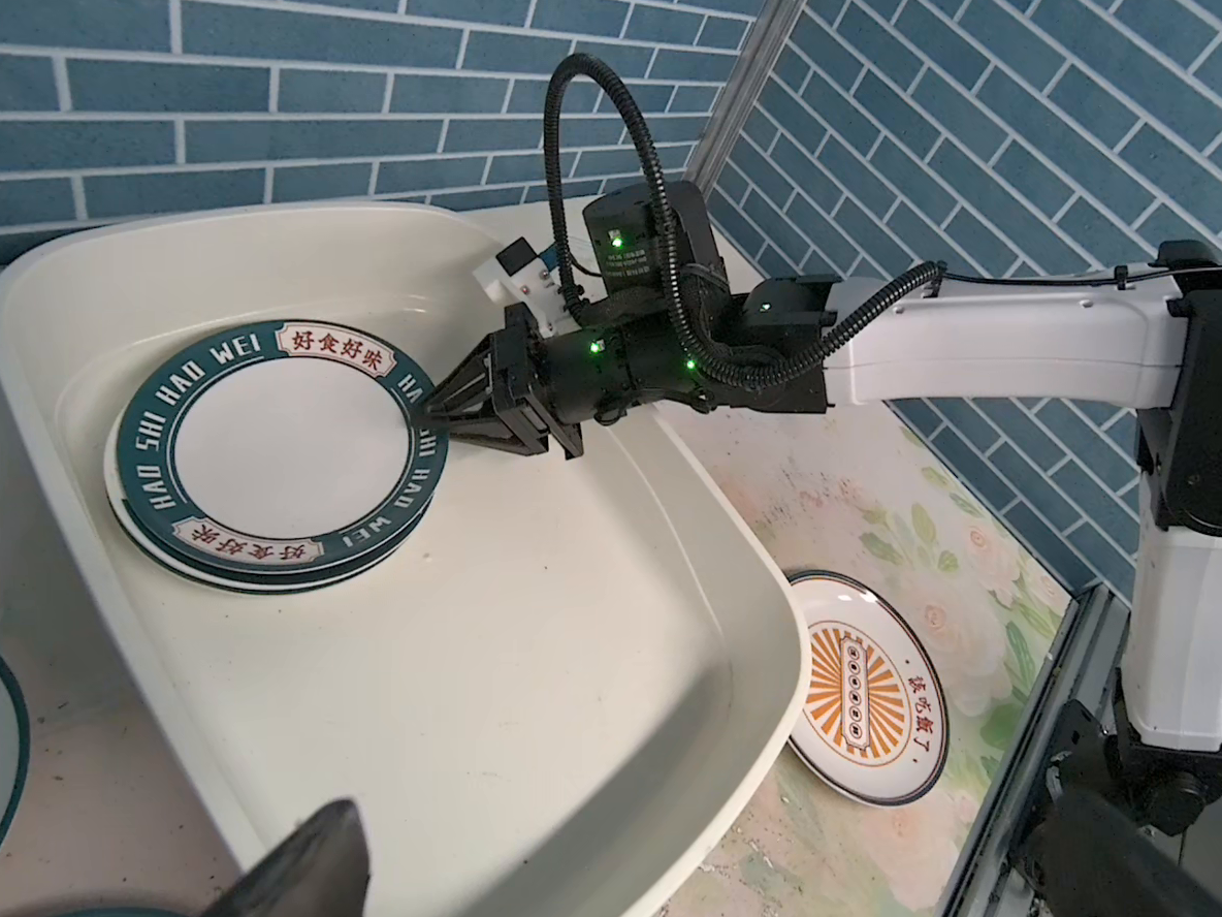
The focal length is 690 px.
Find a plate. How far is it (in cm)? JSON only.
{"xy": [870, 734], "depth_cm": 54.3}
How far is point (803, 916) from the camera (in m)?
0.439
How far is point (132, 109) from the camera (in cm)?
47.2
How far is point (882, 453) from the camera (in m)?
0.792
